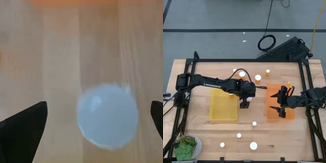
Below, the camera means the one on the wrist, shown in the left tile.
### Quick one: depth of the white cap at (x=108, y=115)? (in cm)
10.2

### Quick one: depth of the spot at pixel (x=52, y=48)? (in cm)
18.2

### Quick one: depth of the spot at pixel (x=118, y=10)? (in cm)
17.3

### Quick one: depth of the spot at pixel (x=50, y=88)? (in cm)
17.8

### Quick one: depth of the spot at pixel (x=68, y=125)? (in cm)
17.2

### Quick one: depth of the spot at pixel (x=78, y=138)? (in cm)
16.9

